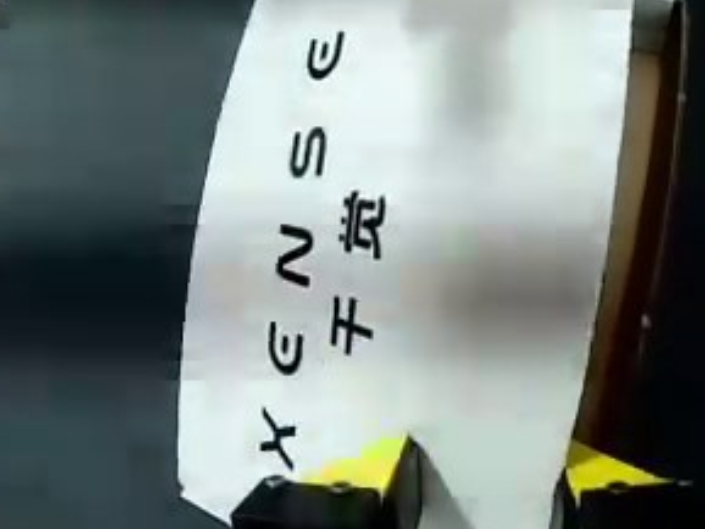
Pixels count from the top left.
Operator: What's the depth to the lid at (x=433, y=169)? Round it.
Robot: The lid at (x=433, y=169) sits about 10 cm away.
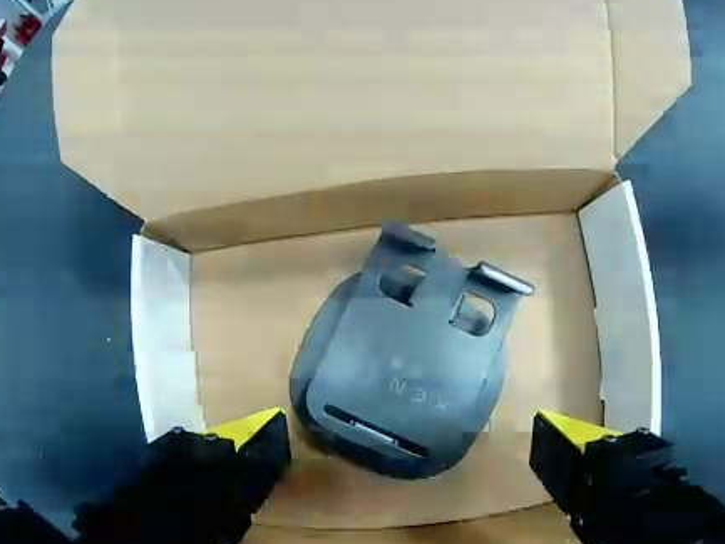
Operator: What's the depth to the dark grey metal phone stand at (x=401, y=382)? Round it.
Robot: The dark grey metal phone stand at (x=401, y=382) sits about 12 cm away.
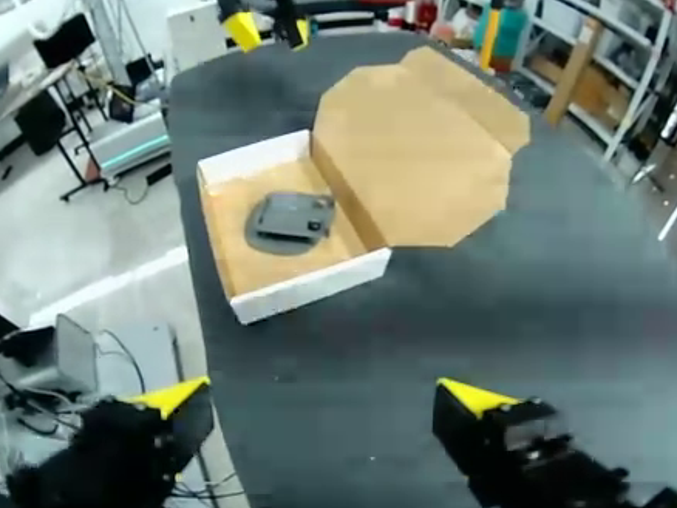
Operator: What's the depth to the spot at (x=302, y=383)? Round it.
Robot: The spot at (x=302, y=383) sits about 25 cm away.
